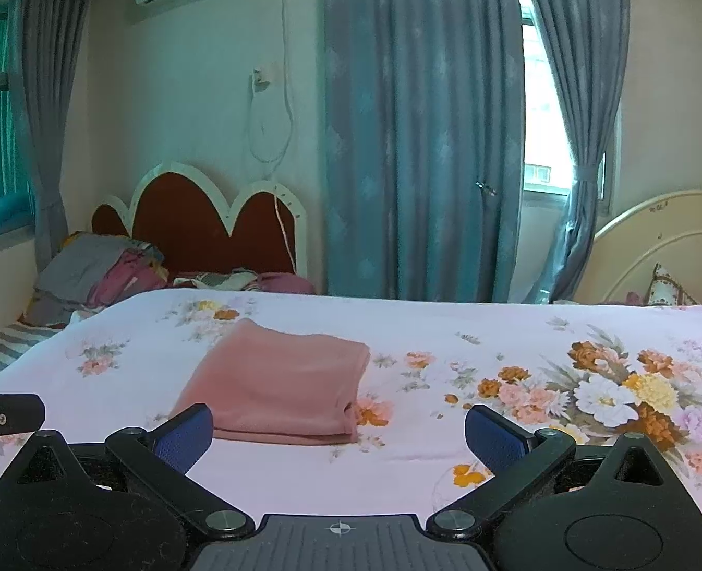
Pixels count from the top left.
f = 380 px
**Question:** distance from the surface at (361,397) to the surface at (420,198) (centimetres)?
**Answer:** About 121.7 cm.

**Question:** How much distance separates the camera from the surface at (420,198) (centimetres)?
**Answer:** About 161.5 cm.

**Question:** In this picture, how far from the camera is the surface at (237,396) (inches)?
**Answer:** About 19.3 in.

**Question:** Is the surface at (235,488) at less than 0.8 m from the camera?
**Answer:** Yep.

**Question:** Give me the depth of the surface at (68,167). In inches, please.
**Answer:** About 71.1 in.

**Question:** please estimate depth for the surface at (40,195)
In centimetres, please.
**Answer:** About 158.5 cm.

